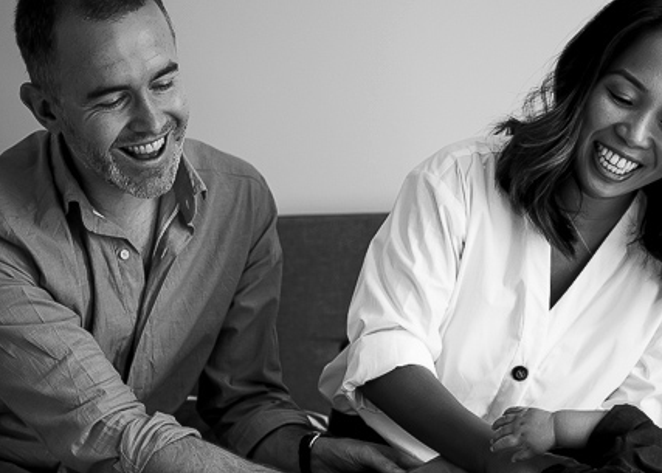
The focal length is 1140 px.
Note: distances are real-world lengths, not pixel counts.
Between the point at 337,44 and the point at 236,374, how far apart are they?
4.06 feet

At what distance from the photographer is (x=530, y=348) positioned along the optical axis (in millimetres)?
1974

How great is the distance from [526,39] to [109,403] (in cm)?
176

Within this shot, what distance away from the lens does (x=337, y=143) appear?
315 cm

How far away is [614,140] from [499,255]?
282mm

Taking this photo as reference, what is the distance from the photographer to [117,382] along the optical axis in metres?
1.85

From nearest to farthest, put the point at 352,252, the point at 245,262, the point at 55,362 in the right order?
the point at 55,362 < the point at 245,262 < the point at 352,252

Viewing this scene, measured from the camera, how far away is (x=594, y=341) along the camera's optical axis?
2.01 m

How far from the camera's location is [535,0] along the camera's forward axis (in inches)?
122

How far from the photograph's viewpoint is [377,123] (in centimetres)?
314

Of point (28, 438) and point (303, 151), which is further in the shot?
point (303, 151)

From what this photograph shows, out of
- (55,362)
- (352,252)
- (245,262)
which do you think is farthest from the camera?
(352,252)

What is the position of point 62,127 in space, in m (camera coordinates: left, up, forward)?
(0.45, 0.18, 2.00)

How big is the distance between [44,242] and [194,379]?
397 millimetres

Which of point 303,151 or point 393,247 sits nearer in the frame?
point 393,247

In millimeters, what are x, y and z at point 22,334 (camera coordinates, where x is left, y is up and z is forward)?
(489, -157, 1867)

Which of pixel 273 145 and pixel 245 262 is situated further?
pixel 273 145

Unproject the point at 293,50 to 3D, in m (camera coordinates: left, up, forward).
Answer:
(0.10, 0.50, 3.14)

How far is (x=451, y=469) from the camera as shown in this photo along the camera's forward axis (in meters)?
1.80

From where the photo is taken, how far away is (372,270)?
2016mm

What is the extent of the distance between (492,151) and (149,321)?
0.69 m

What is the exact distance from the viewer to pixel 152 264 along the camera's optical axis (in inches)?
81.9

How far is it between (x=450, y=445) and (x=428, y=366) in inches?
6.3
